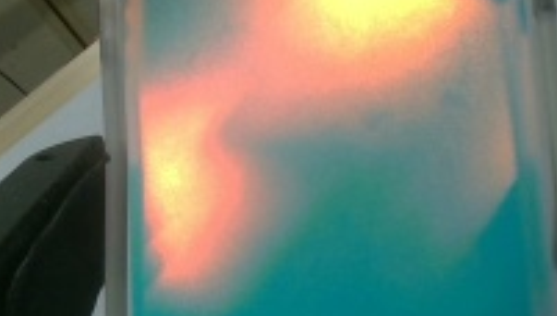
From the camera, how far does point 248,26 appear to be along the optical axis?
0.283 ft

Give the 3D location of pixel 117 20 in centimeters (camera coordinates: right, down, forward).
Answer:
(-2.3, -2.0, 8.7)

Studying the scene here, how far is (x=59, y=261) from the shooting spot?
0.252 feet

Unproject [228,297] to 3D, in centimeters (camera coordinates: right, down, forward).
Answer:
(-0.7, 1.9, 8.3)

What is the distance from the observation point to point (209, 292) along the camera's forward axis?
8.3cm

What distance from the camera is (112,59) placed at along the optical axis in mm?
86

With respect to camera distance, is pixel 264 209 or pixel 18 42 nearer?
pixel 264 209

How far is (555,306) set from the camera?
84mm

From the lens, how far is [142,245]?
83 mm

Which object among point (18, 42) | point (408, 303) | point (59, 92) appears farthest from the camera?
point (18, 42)

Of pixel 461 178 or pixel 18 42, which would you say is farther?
pixel 18 42

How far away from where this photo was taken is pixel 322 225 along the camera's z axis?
84mm

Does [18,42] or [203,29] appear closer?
[203,29]

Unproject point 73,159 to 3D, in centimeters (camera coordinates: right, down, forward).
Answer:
(-2.9, 0.0, 8.5)

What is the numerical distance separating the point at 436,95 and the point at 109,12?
49 millimetres

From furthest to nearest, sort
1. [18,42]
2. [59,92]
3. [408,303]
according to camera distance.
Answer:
[18,42] → [59,92] → [408,303]

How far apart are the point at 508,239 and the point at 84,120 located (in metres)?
0.305

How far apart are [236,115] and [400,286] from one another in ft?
0.108

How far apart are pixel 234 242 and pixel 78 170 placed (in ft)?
0.078

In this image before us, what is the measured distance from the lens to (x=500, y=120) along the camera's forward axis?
8.5cm

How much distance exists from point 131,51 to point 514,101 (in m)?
0.055

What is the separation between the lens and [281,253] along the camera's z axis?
84mm
